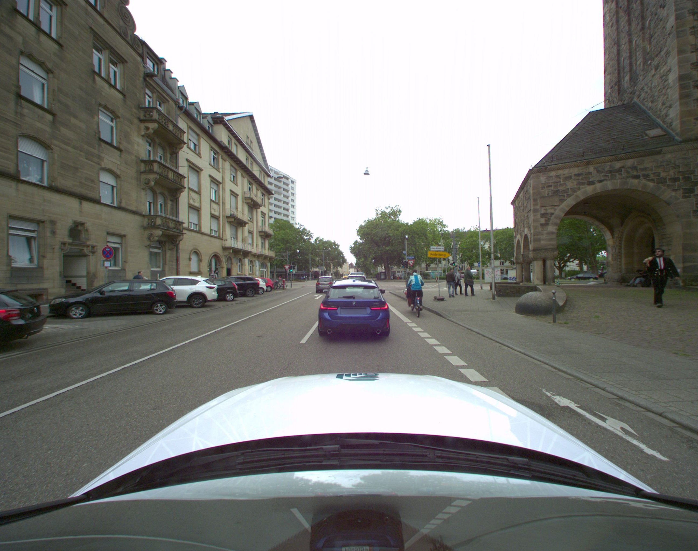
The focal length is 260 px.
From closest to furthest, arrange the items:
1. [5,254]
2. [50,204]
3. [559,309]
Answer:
1. [559,309]
2. [5,254]
3. [50,204]

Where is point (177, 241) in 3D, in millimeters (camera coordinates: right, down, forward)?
(-13528, -2487, 20030)

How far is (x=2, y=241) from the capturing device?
10.6 metres

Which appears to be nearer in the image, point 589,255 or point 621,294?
point 621,294

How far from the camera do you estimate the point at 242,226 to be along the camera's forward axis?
32358mm

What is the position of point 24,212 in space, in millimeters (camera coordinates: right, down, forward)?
(-14275, -2616, 11330)

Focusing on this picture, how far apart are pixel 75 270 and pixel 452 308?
1973 cm

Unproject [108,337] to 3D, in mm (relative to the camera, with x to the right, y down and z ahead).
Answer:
(-6861, 1759, 7309)

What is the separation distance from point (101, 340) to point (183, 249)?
1711 centimetres

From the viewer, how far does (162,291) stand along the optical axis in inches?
447

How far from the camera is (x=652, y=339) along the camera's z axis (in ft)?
17.8

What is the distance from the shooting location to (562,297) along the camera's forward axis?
32.9ft

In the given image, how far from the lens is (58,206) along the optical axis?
12633 millimetres

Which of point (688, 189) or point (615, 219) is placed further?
point (615, 219)

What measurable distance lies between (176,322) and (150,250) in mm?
12366

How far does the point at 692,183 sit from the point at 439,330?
14.0 meters

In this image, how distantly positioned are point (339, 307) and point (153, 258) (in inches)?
794

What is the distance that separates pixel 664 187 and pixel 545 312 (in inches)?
382

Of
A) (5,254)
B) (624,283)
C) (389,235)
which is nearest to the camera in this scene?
(5,254)

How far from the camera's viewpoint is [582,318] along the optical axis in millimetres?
7658

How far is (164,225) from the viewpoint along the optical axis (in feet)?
60.3

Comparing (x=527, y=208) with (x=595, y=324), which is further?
(x=527, y=208)

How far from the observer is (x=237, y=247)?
32.1 m
